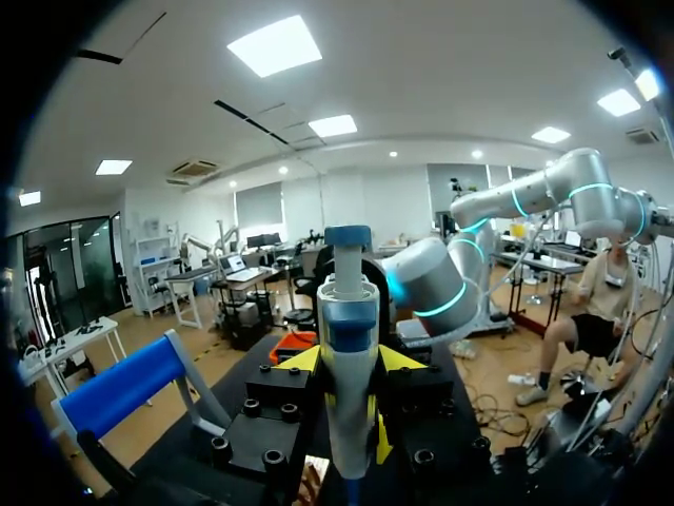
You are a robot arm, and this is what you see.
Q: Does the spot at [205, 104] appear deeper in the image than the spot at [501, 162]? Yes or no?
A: No
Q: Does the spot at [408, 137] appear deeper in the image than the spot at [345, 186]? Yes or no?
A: No
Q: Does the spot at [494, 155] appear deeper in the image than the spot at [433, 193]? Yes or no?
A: No
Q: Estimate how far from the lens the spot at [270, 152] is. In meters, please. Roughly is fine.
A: 3.5 meters
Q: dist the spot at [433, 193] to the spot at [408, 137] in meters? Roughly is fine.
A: 2.0 meters
